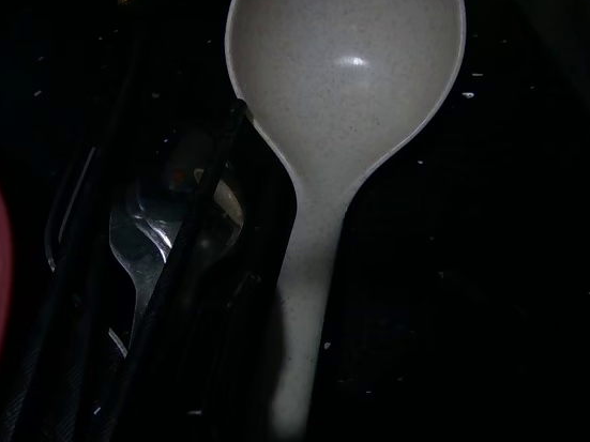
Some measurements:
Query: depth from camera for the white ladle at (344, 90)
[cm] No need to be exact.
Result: 14
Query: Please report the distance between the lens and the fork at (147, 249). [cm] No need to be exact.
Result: 14
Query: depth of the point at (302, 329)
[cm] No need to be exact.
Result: 10
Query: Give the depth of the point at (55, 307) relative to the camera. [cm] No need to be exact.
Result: 13
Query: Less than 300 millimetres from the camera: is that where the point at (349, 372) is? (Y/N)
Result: Y
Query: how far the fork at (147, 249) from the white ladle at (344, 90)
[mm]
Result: 82
